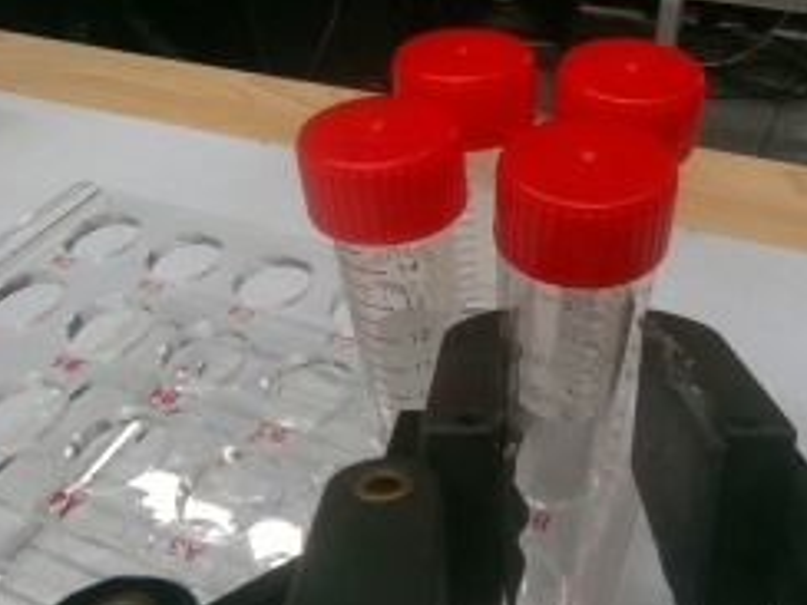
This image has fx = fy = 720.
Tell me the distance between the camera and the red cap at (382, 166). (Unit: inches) ~3.3 inches
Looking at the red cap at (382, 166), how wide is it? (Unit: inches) ~0.8 inches
